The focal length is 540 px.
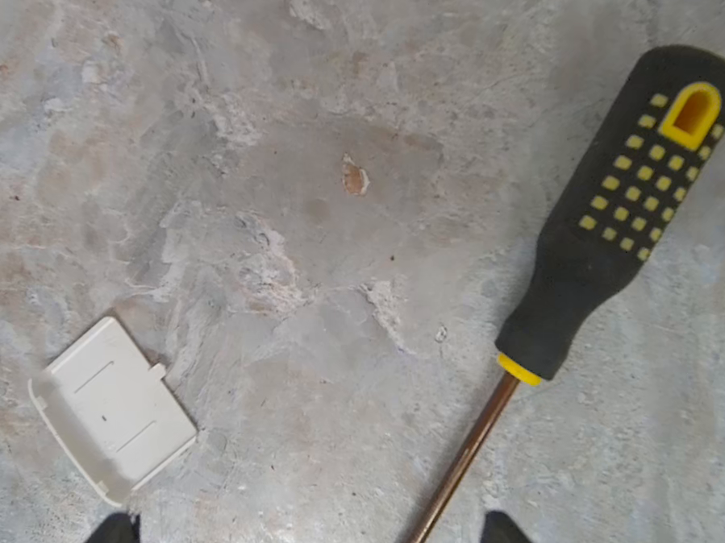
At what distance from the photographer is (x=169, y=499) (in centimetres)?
18.2

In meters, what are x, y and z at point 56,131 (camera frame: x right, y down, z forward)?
(-0.104, -0.044, 0.169)

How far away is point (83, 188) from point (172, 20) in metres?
0.060

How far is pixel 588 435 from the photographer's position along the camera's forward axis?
18.6 centimetres

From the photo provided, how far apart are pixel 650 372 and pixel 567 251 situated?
5.4 centimetres

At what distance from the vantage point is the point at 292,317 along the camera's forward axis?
178 millimetres

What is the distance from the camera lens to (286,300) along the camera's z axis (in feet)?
0.582

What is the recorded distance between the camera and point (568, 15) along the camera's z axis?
17.3cm

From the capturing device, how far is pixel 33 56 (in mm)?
166

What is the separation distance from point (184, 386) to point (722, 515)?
17.4cm

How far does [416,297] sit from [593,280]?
5.1 centimetres

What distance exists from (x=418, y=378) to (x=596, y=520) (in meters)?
0.070

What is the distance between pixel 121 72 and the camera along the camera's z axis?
168 millimetres

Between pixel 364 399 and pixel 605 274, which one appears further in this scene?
pixel 364 399

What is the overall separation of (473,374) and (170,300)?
0.333 feet

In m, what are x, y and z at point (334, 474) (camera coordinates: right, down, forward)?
(-0.011, 0.062, 0.184)

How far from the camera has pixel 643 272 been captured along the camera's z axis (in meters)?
0.182

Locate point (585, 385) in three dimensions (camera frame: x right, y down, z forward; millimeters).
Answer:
(68, 33, 184)

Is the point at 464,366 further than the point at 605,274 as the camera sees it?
Yes

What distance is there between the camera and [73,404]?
176 mm
